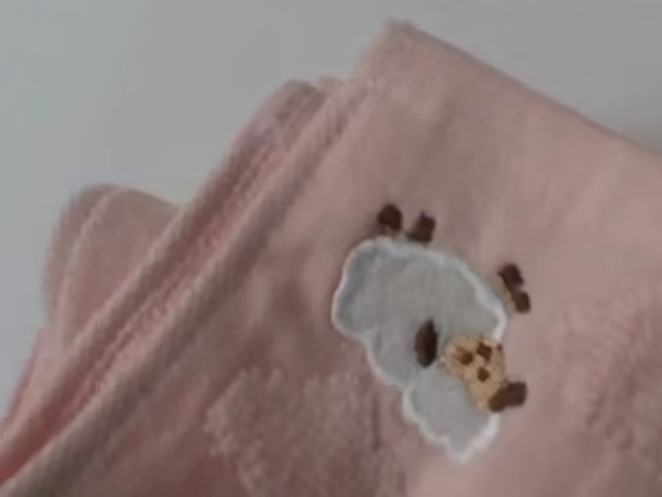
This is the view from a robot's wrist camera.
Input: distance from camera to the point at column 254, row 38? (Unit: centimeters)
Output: about 25.7 cm
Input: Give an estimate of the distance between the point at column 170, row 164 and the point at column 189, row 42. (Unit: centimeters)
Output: about 2.9 cm
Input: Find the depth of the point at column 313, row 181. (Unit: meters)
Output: about 0.184 m
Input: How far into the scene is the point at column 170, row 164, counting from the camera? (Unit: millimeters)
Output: about 259 mm
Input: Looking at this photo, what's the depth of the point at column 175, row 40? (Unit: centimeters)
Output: about 26.5 cm
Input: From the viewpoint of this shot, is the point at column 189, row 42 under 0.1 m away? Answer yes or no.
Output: no
